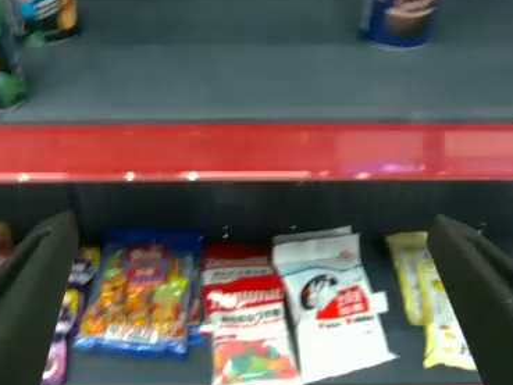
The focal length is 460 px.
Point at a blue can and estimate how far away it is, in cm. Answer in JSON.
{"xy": [396, 20], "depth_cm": 40.8}
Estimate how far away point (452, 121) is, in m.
0.329
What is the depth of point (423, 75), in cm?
37.9
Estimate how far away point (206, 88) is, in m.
0.366
